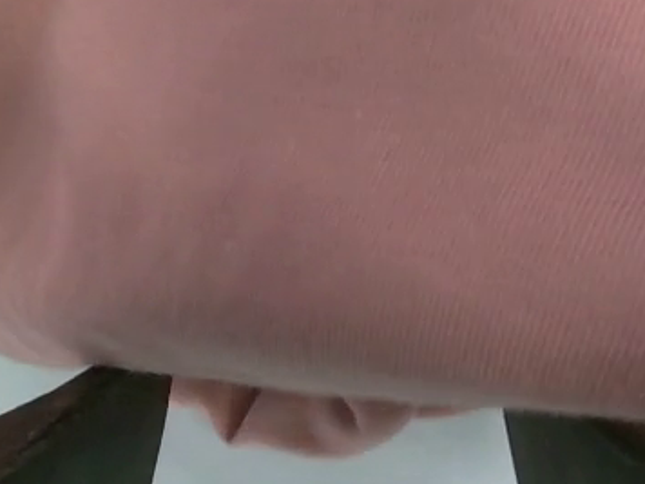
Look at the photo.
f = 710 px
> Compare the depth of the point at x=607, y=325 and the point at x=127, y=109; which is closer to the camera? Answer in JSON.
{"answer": "point at x=607, y=325"}
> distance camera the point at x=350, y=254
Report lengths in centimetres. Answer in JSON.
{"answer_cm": 10.6}
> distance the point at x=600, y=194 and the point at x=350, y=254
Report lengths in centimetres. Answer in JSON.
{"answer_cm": 3.7}
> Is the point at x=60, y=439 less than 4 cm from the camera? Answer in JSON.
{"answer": false}
